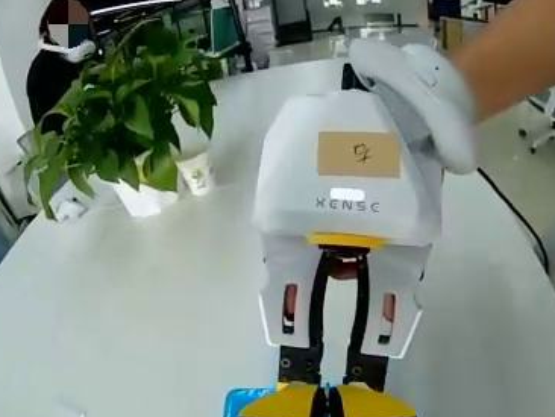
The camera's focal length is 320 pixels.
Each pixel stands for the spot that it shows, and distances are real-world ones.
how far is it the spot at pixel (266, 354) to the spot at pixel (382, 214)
26.6 centimetres
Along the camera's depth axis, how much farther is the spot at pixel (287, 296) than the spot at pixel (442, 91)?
6.8 centimetres
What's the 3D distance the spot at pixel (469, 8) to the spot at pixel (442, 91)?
590.0 centimetres
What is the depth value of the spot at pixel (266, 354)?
30.8 centimetres
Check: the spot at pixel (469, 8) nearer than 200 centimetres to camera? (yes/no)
no
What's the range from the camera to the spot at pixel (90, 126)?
41.6 centimetres
